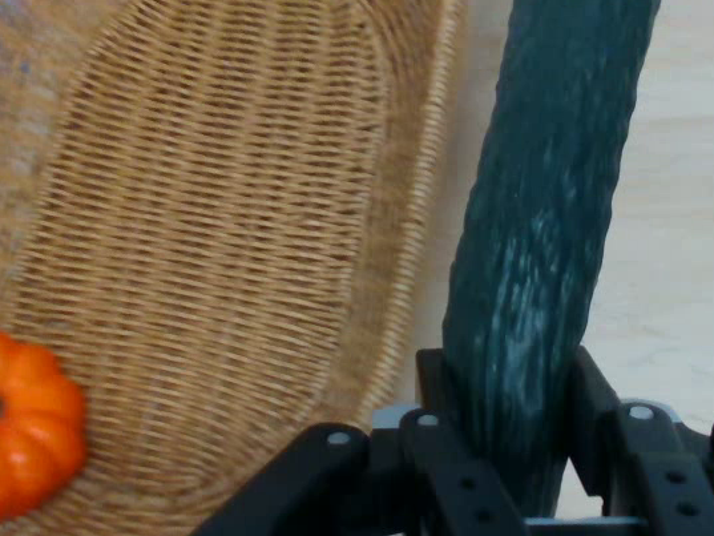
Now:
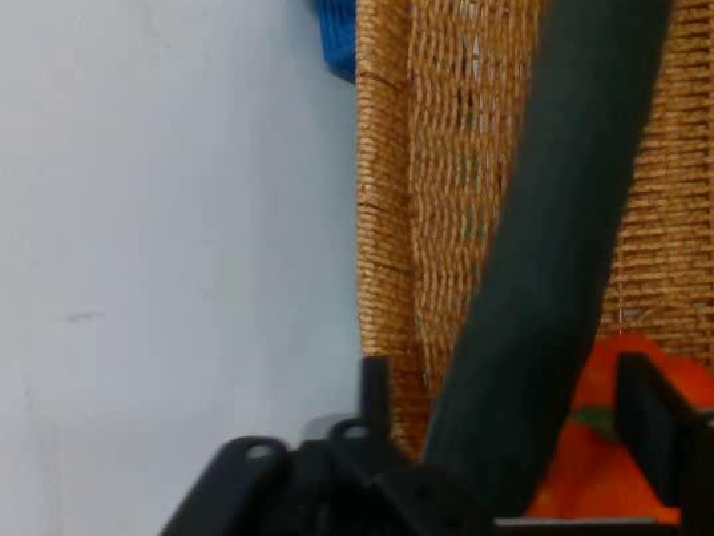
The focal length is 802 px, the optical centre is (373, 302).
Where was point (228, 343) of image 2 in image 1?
out of view
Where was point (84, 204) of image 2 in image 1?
out of view
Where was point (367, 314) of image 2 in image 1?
out of view
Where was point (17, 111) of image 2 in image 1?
out of view
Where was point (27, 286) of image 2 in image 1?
out of view
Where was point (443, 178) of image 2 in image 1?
out of view
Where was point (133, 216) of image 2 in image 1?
out of view
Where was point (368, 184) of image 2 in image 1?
out of view
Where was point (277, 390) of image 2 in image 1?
out of view
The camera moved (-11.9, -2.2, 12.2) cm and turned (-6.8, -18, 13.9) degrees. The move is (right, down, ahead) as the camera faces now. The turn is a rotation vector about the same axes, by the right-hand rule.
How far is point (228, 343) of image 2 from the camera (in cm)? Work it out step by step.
Match in image 1: out of view, so can't triangulate
Estimated depth: about 40.2 cm
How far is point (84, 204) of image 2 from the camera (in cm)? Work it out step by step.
Match in image 1: out of view, so can't triangulate
Estimated depth: about 35.7 cm
